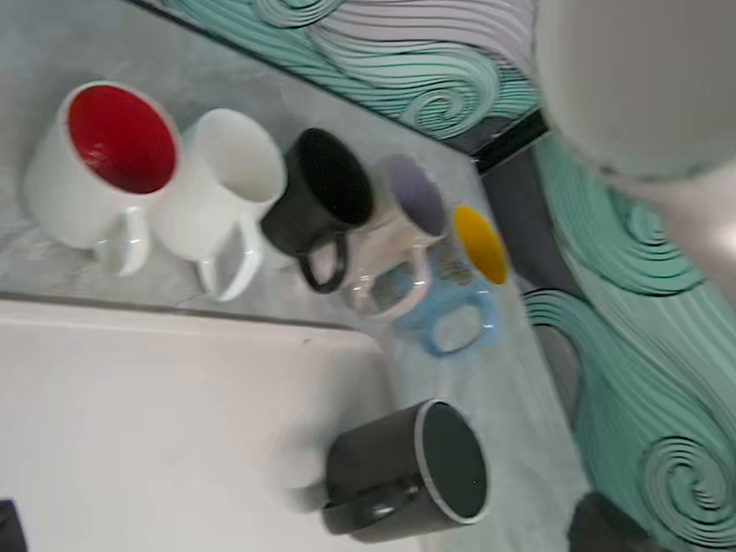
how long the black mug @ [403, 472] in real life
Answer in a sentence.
It measures roughly 12.0 cm.

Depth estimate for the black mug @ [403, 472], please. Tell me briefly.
38.3 cm from the camera.

